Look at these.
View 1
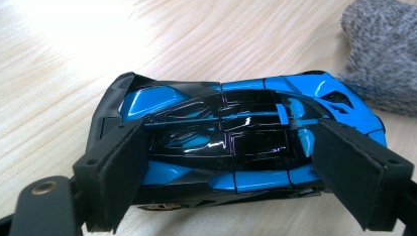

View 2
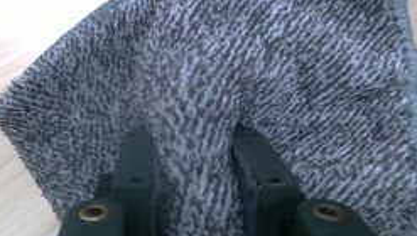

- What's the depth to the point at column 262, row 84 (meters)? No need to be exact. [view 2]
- roughly 0.10 m
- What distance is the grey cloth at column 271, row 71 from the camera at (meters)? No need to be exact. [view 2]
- roughly 0.10 m
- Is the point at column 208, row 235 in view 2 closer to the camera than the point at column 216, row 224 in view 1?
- yes
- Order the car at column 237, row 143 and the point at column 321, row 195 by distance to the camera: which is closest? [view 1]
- the car at column 237, row 143
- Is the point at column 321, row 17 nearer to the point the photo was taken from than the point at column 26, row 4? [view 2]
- yes
